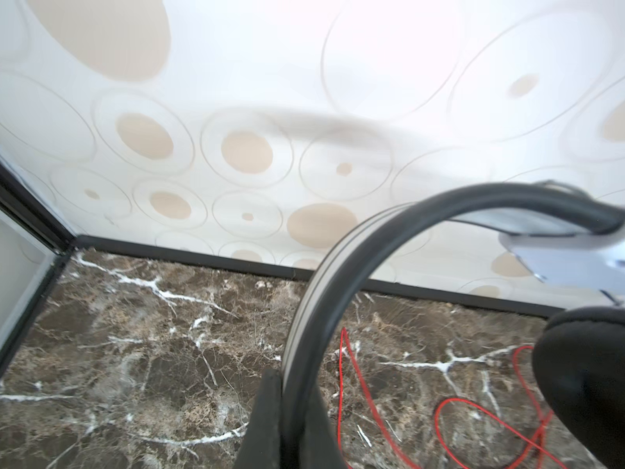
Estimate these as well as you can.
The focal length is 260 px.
Between the point at [437, 129] and the point at [138, 19], which is further from where the shot was taken? Return JSON.
Answer:
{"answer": "point at [437, 129]"}
depth from camera for the point at [214, 326]
[mm] Return JSON.
Answer:
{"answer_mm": 382}
Between the point at [400, 107] and the point at [437, 129], how far is it, in mm? Return JSON.
Answer:
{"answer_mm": 46}
How far is the point at [214, 326] from the point at [147, 341], in mm? Return JSON.
Answer:
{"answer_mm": 93}
Tell me if the point at [147, 341] is nearer to the camera than 200 mm. Return JSON.
Answer:
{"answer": false}
The point at [91, 127] or the point at [186, 325], farther from camera? Return JSON.
Answer:
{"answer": "point at [186, 325]"}
How far does the point at [91, 127] sit from the point at [186, 325], in mm? Return JSON.
Answer:
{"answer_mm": 265}
